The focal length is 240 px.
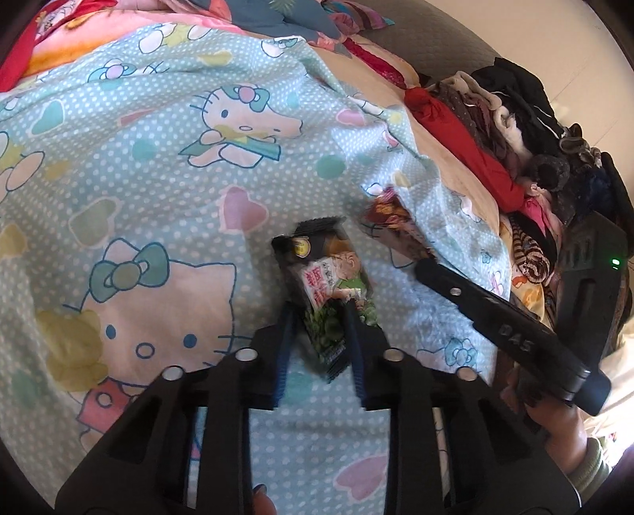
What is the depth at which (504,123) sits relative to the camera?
1.946ft

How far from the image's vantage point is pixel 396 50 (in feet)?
3.232

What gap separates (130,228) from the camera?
0.094 m

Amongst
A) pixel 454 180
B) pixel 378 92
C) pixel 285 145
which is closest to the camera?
pixel 285 145

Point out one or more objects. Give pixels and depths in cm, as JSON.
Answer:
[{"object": "light blue Hello Kitty blanket", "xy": [158, 166], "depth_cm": 11.5}, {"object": "brown wrapper", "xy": [392, 226], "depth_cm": 17.4}]

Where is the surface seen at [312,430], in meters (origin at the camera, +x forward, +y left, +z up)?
(0.092, 0.002, -0.083)

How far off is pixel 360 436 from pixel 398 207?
0.153 m

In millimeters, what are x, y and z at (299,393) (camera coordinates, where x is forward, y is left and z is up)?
(100, 8, -66)

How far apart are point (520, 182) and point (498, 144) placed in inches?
6.55

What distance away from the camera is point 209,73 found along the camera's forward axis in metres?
0.164

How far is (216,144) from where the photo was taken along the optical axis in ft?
0.449

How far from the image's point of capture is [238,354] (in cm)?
7.7

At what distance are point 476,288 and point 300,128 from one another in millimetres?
194

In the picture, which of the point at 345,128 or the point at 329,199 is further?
the point at 345,128

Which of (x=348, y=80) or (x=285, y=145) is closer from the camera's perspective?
(x=285, y=145)

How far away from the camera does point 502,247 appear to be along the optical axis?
0.280m

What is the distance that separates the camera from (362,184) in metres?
0.206

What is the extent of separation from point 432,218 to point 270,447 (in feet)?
0.823
